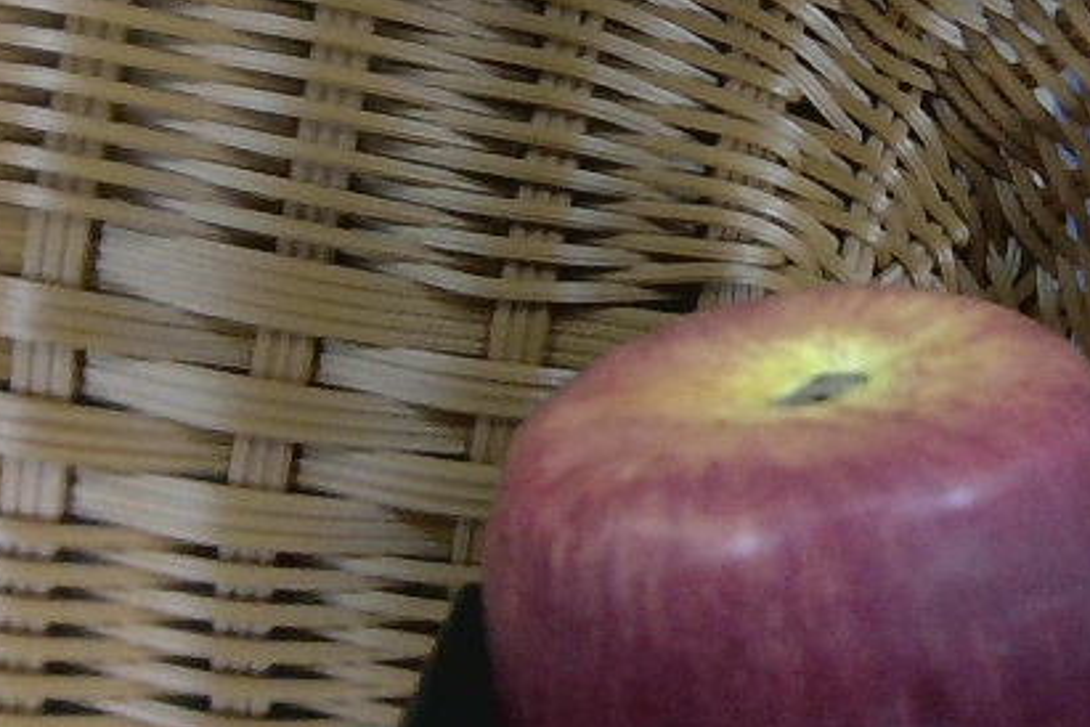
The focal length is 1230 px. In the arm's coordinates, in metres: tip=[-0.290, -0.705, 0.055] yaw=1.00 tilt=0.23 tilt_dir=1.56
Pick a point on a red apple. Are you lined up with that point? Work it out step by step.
Red apple: at (823, 563)
Spot straight below the gripper: (818, 633)
Offset right in the picture ~ -0.010 m
Offset up in the picture ~ 0.022 m
Picture right, in the arm's axes = (cos(yaw), sin(yaw)) = (cos(1.00), sin(1.00)) = (0.540, 0.841)
Picture up, in the arm's axes = (-sin(yaw), cos(yaw)) = (-0.841, 0.540)
Move = offset right * picture right + offset up * picture up = -0.010 * (0.540, 0.841) + 0.022 * (-0.841, 0.540) = (-0.024, 0.003) m
Target = tip + move = (-0.290, -0.705) + (-0.024, 0.003) = (-0.314, -0.702) m
Distance to move = sqrt((-0.024)**2 + 0.003**2) = 0.024 m
Lined up (within 0.02 m)? 0.024 >= 0.02, so no
